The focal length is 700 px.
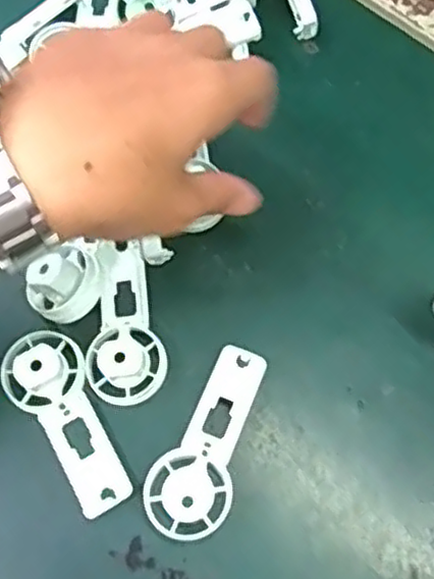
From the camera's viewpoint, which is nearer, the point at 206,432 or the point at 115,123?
the point at 115,123

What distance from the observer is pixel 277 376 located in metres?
0.376

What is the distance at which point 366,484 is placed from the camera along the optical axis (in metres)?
0.357

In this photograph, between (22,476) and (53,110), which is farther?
(22,476)

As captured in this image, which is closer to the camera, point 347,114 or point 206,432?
point 206,432

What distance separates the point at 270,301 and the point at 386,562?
5.57 inches

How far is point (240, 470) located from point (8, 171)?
0.651ft

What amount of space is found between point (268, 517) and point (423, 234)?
17.4cm

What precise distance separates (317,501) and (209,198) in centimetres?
16.2

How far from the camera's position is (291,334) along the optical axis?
0.383 m

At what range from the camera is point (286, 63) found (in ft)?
1.399

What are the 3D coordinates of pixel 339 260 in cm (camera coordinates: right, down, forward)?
(6.9, -1.6, 39.3)

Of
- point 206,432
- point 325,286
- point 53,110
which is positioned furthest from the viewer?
point 325,286

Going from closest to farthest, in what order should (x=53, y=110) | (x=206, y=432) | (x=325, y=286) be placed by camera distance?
(x=53, y=110) < (x=206, y=432) < (x=325, y=286)

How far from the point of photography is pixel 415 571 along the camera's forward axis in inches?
13.62

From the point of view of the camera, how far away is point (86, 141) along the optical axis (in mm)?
244

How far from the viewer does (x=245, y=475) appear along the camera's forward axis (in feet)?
1.181

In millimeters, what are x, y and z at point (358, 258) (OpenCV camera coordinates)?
(80, -18, 393)

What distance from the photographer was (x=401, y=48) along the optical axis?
437 mm

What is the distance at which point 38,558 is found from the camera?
349 millimetres

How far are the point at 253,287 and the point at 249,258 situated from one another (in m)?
0.017

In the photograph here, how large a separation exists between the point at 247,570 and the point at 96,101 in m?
0.232

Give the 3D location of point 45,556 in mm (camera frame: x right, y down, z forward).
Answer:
(-80, 124, 350)
